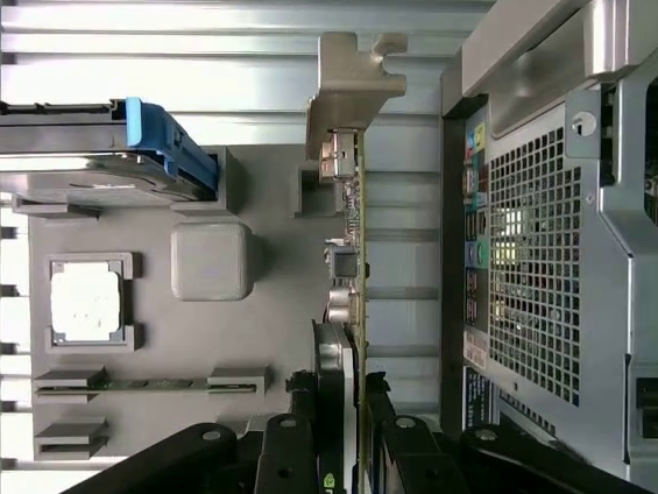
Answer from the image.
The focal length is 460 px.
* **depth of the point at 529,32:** 0.19 m.
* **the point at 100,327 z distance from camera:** 0.29 m.
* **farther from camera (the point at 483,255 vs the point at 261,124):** The point at 261,124.
